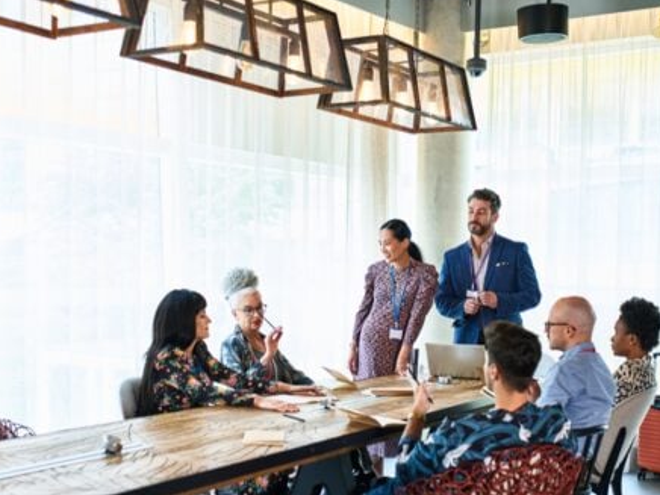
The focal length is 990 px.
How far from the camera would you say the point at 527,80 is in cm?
719

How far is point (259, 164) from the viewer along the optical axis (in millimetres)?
6087

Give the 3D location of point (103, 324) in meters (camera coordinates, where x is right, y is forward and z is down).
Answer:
(-1.14, 4.97, 0.39)

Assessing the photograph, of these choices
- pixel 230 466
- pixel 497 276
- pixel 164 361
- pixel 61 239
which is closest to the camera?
pixel 230 466

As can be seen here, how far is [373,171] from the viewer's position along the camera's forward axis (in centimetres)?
724

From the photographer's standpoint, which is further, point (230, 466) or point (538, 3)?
point (538, 3)

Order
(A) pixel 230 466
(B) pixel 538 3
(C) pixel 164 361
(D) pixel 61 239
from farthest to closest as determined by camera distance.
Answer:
(B) pixel 538 3 > (D) pixel 61 239 > (C) pixel 164 361 > (A) pixel 230 466

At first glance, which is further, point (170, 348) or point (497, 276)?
point (497, 276)

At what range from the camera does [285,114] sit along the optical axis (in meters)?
6.34

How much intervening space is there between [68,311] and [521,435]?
8.44 feet

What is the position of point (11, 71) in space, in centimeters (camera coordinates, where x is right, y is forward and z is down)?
(-143, 443, -79)

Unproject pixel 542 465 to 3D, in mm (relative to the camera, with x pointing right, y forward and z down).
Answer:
(627, 2919, 642)

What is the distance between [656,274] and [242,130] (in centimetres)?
295

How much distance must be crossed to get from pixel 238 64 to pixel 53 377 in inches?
75.8

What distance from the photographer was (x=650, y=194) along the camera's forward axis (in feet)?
22.1

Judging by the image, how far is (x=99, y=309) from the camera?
4.94m

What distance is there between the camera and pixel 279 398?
13.0 ft

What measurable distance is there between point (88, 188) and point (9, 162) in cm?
51

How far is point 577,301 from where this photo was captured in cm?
408

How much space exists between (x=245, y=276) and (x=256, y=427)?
1.55 metres

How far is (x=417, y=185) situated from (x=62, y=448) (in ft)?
15.9

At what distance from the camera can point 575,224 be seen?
23.0 feet

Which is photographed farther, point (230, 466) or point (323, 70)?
point (323, 70)
